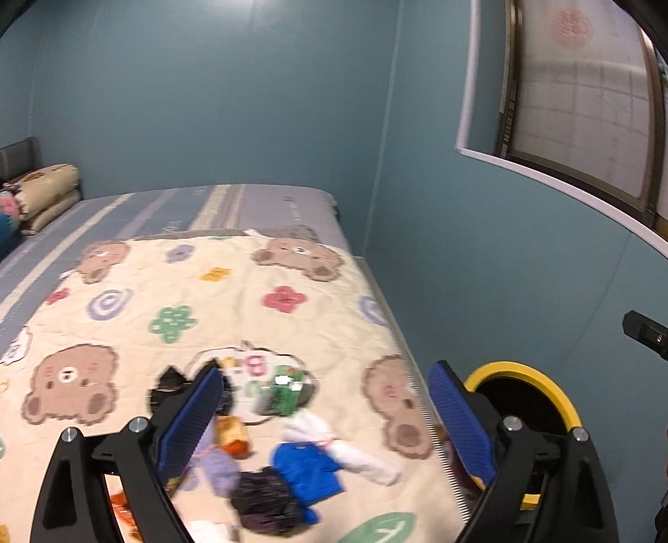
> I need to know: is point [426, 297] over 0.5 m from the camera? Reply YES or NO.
YES
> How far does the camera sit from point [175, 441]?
0.064 m
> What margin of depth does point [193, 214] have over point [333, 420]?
0.742 m
